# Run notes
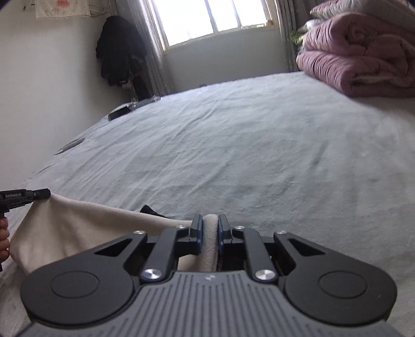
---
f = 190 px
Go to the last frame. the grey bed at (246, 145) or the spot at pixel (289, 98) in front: The grey bed at (246, 145).
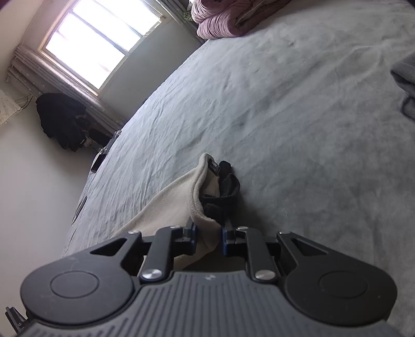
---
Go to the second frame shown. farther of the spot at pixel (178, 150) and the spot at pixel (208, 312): The spot at pixel (178, 150).
